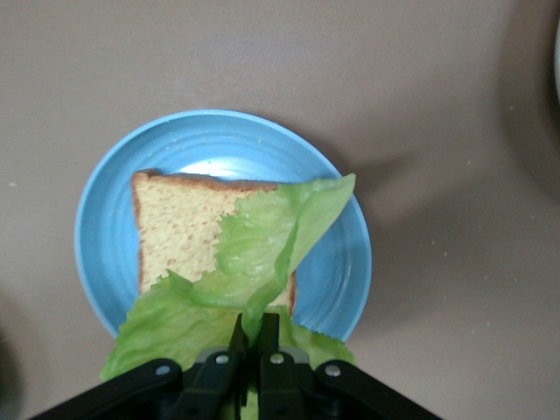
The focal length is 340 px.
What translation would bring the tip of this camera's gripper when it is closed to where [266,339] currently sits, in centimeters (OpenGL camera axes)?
(0.5, 0.9, 3.0)

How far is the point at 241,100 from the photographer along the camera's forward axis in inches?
8.87

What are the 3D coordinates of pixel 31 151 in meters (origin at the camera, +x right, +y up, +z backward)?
(-0.190, 0.045, -0.253)

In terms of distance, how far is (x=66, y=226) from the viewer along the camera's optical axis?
26.6 centimetres

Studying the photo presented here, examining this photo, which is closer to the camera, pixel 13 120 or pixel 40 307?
pixel 13 120

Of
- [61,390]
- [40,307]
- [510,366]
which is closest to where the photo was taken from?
[510,366]

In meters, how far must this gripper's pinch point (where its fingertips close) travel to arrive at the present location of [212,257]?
0.072

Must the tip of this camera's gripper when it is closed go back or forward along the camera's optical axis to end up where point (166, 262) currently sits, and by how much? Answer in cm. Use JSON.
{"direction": "forward", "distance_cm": 6.1}

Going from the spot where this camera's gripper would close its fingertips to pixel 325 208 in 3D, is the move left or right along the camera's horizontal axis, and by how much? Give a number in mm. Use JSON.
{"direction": "right", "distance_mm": 30}

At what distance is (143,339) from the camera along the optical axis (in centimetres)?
14.9

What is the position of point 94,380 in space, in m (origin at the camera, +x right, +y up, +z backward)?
(-0.171, -0.154, -0.306)

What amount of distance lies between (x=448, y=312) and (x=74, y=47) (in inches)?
12.81

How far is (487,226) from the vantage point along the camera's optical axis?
22.9 centimetres

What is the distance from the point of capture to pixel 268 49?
21.6 centimetres

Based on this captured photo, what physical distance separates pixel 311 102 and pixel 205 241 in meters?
0.114

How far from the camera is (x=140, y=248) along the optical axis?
8.95 inches

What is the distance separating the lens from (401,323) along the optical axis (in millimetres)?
256

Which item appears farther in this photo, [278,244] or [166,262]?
[166,262]

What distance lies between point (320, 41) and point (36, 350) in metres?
0.353

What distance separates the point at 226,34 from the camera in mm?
216

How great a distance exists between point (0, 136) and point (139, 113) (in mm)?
115

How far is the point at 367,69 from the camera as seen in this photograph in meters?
0.212

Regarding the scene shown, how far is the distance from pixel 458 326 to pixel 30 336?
1.190 feet

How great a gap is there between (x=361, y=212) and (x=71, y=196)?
0.220 meters

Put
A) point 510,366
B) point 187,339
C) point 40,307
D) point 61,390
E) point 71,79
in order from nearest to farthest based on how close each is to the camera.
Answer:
point 187,339 < point 71,79 < point 510,366 < point 40,307 < point 61,390

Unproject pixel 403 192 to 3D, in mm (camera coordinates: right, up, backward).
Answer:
(83, 13, -230)
